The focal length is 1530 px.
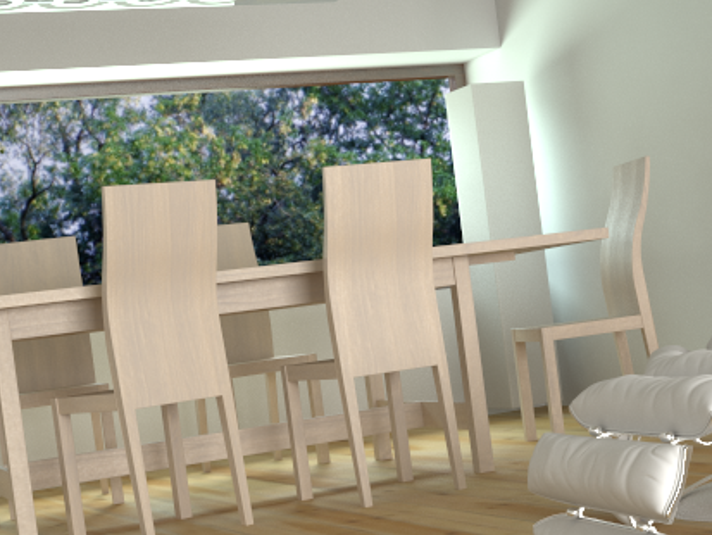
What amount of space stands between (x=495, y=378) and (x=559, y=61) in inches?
59.1

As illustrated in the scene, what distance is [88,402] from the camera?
4489 mm

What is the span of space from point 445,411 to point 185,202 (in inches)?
40.1

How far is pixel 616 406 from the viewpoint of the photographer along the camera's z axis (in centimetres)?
280

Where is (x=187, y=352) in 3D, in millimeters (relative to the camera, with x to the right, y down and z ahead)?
(-491, 250, 4466)

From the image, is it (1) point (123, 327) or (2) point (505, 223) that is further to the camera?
(2) point (505, 223)

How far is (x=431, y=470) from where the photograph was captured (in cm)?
530

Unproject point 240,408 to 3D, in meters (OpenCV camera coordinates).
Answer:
(-0.52, 0.64, 6.93)

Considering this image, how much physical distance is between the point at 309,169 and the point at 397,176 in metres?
3.03

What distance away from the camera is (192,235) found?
176 inches

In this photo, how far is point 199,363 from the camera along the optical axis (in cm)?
448

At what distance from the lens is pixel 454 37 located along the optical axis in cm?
751

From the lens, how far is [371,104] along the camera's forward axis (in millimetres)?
7781

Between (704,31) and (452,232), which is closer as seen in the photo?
(704,31)

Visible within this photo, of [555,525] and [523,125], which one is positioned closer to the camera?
[555,525]

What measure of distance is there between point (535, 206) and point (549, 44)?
0.76 meters

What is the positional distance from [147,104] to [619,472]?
512 centimetres

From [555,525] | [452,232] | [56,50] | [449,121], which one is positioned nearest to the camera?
[555,525]

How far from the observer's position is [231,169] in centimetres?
746

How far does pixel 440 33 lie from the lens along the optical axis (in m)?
7.48

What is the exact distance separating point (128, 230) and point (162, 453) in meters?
1.07

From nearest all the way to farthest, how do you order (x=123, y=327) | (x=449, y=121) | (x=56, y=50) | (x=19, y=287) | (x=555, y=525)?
(x=555, y=525)
(x=123, y=327)
(x=19, y=287)
(x=56, y=50)
(x=449, y=121)

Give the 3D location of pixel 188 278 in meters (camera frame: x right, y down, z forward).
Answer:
(-0.49, 0.03, 4.49)
